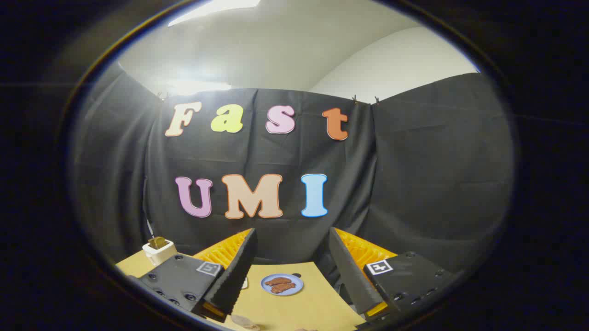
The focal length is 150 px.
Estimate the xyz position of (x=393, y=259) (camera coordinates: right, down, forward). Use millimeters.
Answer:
(61, 65, 65)

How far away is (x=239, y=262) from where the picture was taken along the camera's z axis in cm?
8.4

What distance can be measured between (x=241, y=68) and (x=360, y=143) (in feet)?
8.74

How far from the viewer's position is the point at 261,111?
0.95 m

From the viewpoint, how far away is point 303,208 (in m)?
0.90

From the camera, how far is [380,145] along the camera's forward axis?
0.96 m

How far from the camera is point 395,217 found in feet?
2.42

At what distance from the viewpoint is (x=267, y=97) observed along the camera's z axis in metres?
0.96

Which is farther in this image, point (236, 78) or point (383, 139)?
point (236, 78)

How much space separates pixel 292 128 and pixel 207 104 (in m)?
0.70

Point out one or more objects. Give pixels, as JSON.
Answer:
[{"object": "tan table", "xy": [317, 303]}]

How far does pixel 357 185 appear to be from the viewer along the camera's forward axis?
0.97 meters

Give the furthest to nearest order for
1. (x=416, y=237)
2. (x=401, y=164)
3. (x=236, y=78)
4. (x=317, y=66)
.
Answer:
(x=236, y=78), (x=317, y=66), (x=401, y=164), (x=416, y=237)

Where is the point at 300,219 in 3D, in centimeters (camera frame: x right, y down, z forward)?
(1.3, 34.1, 88.5)

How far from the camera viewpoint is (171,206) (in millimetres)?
761

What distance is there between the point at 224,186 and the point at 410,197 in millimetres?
1111

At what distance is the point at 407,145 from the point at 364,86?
0.99 metres

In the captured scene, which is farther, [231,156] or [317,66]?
[317,66]
